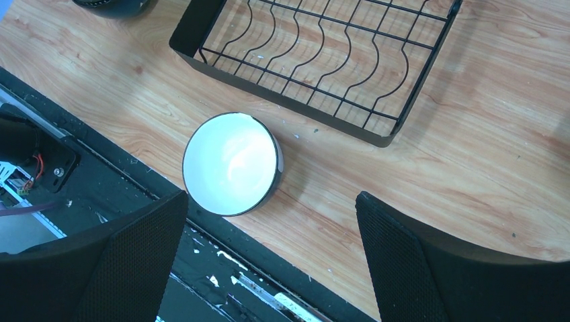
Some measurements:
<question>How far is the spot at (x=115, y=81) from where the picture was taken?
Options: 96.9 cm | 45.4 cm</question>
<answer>45.4 cm</answer>
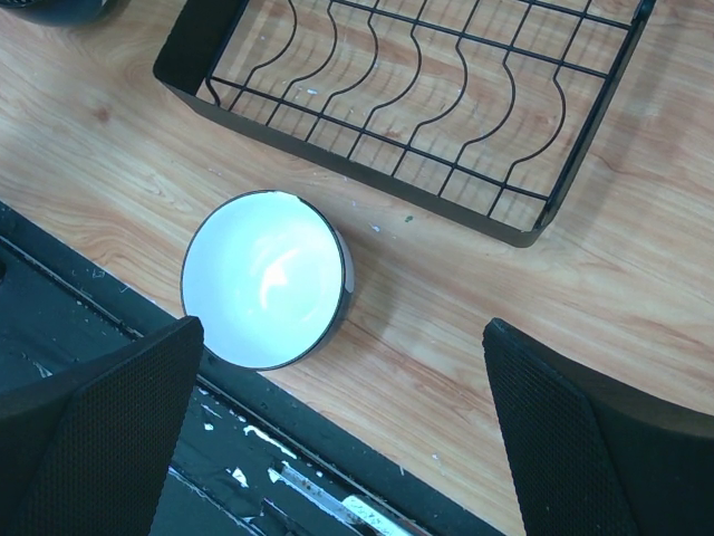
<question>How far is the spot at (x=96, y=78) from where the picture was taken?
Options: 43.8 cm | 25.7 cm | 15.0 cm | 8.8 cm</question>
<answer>43.8 cm</answer>
